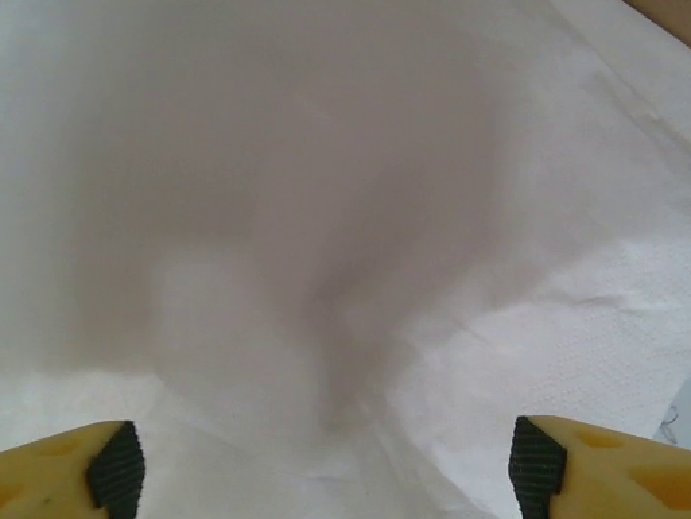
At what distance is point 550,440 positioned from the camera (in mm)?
82

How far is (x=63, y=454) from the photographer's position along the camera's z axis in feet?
0.248

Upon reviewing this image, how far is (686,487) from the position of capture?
74 mm

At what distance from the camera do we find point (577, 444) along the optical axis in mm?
80

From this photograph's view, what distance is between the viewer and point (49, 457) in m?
0.074

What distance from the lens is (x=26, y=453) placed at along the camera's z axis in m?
0.075

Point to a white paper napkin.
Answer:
[291, 189]

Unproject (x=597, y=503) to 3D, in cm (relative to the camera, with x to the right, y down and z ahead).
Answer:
(3.2, 3.1, 7.0)

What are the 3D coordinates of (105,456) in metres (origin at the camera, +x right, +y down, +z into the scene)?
(-0.036, 0.030, 0.079)

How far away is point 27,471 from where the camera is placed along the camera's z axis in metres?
0.070

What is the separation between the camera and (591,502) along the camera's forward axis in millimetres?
71
